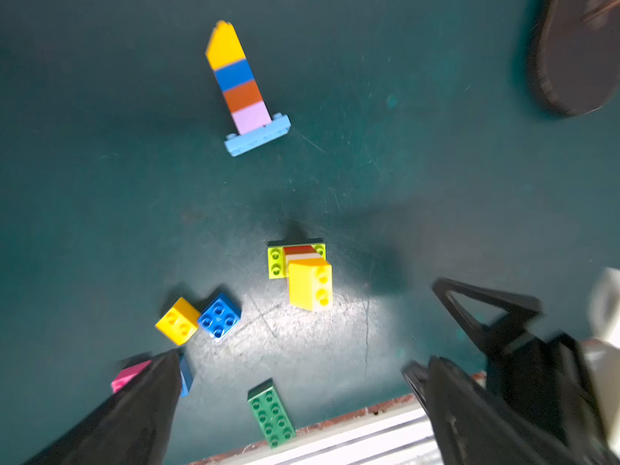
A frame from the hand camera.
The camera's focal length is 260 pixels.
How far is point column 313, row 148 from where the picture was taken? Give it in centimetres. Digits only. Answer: 28.5
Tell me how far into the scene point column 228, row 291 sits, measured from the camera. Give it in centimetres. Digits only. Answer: 28.5
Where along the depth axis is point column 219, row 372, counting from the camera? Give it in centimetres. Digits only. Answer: 29.2
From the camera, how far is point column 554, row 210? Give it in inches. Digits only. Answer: 13.7
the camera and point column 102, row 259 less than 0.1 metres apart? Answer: no
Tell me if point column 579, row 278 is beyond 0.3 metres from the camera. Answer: yes
